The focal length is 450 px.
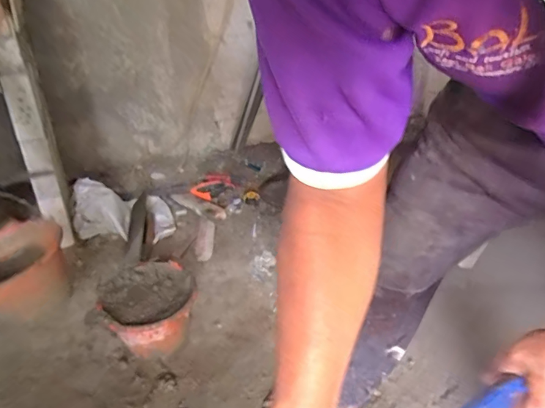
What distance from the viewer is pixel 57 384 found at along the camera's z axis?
1.03 metres

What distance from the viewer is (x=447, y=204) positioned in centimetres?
62.1

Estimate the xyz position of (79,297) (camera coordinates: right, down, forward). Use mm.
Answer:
(-525, 255, 1215)

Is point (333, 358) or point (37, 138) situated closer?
point (333, 358)

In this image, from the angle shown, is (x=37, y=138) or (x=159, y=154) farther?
(x=159, y=154)

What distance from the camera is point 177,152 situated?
1913 millimetres

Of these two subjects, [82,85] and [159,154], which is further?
[159,154]

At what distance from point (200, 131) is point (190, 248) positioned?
62.5 centimetres

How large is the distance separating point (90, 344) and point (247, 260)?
49.9 centimetres

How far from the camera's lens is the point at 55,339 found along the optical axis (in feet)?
3.60

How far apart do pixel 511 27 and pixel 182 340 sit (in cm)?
106.2

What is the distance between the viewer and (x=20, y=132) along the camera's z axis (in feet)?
3.85

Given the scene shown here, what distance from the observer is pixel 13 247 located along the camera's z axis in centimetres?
101.5

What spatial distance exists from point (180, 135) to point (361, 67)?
167.8 cm

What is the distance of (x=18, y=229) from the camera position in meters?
1.02

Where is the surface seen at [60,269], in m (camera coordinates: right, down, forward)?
(-0.453, 0.139, 0.955)

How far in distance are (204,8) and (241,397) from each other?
4.336 feet

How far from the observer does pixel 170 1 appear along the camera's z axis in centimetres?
155.3

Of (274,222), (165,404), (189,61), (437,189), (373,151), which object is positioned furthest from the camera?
(189,61)

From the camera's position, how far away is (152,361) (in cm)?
109.5

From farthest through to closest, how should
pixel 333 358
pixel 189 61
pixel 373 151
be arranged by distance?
pixel 189 61, pixel 333 358, pixel 373 151

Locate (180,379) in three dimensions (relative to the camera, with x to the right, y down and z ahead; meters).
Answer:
(-0.215, 0.412, 1.049)

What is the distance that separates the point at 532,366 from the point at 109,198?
1.38 m
